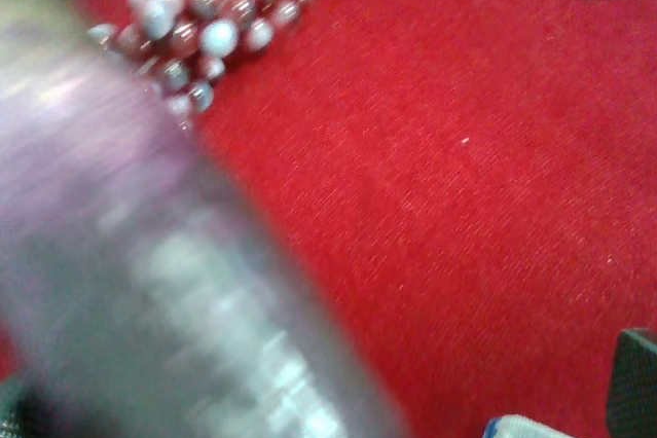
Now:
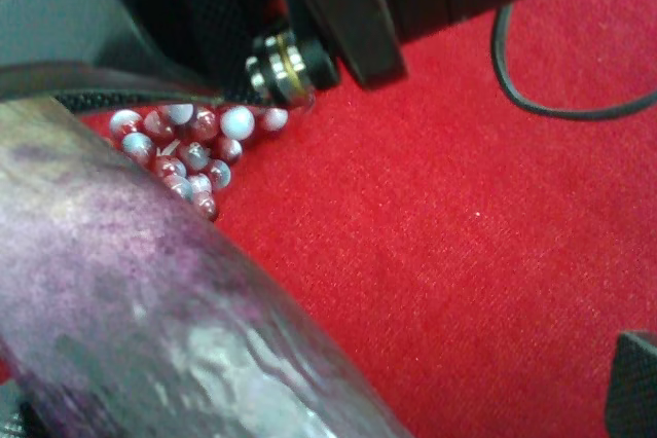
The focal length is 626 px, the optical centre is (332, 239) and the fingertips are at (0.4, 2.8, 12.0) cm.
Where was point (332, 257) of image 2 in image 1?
[316, 185]
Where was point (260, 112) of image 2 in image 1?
[243, 28]
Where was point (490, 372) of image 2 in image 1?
[474, 299]
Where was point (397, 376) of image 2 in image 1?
[381, 304]
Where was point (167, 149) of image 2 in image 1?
[145, 66]
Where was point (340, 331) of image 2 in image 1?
[324, 260]
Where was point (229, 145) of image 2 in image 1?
[210, 64]
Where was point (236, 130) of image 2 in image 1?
[218, 46]
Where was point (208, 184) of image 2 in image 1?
[188, 105]
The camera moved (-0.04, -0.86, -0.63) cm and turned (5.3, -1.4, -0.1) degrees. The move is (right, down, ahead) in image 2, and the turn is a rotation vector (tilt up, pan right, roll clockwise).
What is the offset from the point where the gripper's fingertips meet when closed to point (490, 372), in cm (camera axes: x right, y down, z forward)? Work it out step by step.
Same point in image 1: (474, 299)
Lens distortion: small
With the camera's turn undone = (474, 299) rotated by (-5.3, 1.4, 0.1) degrees = (492, 359)
Parallax in y = 359 − 372 = -13 px
Pixels from centre = 359 − 239 = 120 px
Depth = (focal length × move down − pixels from centre × move ahead) ÷ parallax = (626 × (-0.86) − 120 × (-0.63)) ÷ (-13) = (-538.36 − (-75.6)) ÷ (-13) = -462.76 ÷ (-13) = 35.6 cm
Right of the camera = (x − centre x) × depth ÷ focal length = (490 − 332) × 35.6 ÷ 626 = 9.0 cm
Down from the camera = (y − centre y) × depth ÷ focal length = (372 − 239) × 35.6 ÷ 626 = 7.6 cm
From the fingertips = (right, down, depth) − fingertips = (9.0, 7.6, 35.6) − (0.4, 2.8, 12.0) = (8.6, 4.8, 23.6) cm
Is that point where the fingertips would close? no
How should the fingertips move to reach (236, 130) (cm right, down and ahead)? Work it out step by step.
Same point in image 1: (218, 46)
Lens distortion: small, but the parallax is too slight for a reliable depth
Depth by eye ≈ 34.5 cm
Right of the camera = (x − centre x) × depth ÷ focal length = (236 − 332) × 34.5 ÷ 626 = -5.3 cm
Down from the camera = (y − centre y) × depth ÷ focal length = (130 − 239) × 34.5 ÷ 626 = -6.0 cm
From the fingertips = (right, down, depth) − fingertips = (-5.3, -6.0, 34.5) − (0.4, 2.8, 12.0) = (-5.7, -8.8, 22.5) cm
Is that point where the fingertips would close? no
